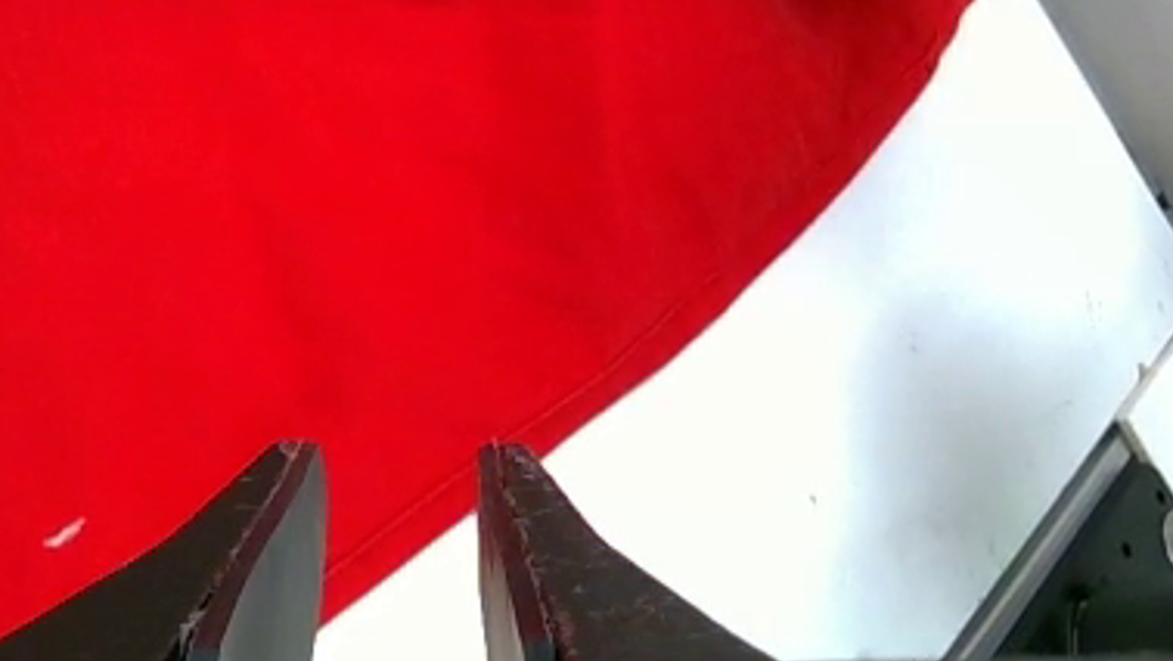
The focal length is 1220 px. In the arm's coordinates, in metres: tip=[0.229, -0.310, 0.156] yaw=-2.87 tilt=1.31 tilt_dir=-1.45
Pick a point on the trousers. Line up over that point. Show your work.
Trousers: pixel (60, 35)
Where the gripper would land: (84, 615)
Offset right in the image ≈ -0.023 m
Offset up in the image ≈ 0.138 m
Image right, in the arm's axes = (cos(yaw), sin(yaw)) = (cos(-2.87), sin(-2.87)) = (-0.963, -0.268)
Image up, in the arm's axes = (-sin(yaw), cos(yaw)) = (0.268, -0.963)
Move = offset right * image right + offset up * image up = -0.023 * (-0.963, -0.268) + 0.138 * (0.268, -0.963) = (0.059, -0.127) m
New position = tip + move = (0.229, -0.310) + (0.059, -0.127) = (0.288, -0.437) m
Length of the move = sqrt(0.059^2 + (-0.127)^2) = 0.140 m
Lined up before the move (within 0.02 m)? 0.140 >= 0.02, so no
